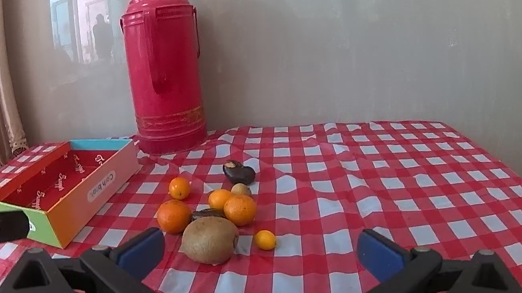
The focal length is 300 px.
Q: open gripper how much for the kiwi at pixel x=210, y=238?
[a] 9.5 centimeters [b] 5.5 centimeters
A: b
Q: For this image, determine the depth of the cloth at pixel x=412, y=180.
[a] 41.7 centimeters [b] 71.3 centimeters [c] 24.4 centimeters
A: a
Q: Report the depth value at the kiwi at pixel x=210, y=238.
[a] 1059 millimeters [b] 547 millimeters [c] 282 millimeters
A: c
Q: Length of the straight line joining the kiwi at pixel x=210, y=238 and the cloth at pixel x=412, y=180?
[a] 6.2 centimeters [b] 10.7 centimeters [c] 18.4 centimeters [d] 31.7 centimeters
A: d
